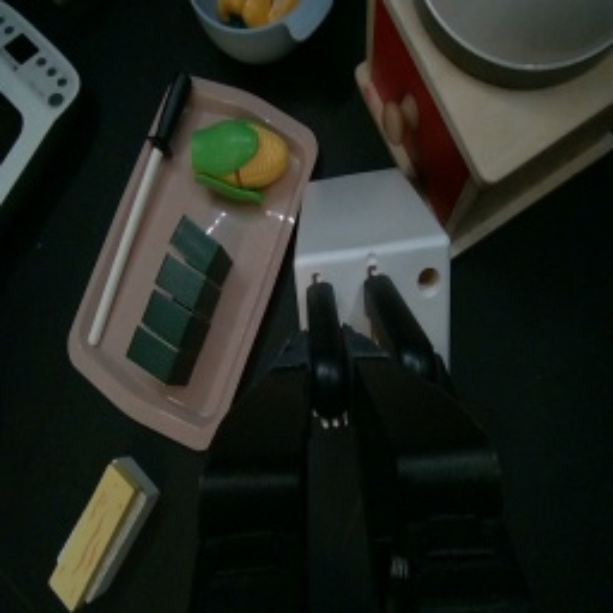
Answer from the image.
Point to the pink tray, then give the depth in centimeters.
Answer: <116, 360>, 31.1 centimetres
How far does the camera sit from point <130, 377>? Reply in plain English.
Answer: Point <130, 377> has a depth from the camera of 30.8 centimetres.
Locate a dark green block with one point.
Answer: <187, 300>
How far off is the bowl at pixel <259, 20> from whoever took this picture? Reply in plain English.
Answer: The camera depth at the bowl at pixel <259, 20> is 30.4 centimetres.
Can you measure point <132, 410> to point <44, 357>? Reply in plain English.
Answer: Point <44, 357> lies at a distance from point <132, 410> of about 10.1 centimetres.
